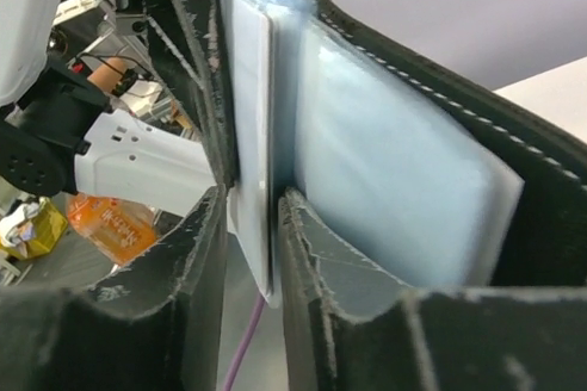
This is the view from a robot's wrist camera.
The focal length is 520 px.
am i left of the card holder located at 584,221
Yes.
